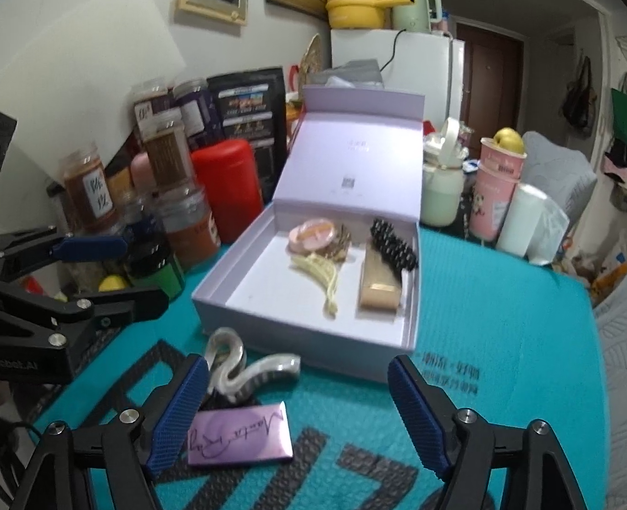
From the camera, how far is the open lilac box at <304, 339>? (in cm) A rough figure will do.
24
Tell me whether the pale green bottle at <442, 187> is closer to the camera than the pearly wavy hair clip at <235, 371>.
Nope.
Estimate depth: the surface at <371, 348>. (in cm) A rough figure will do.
22
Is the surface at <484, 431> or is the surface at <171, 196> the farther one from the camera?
surface at <171, 196>
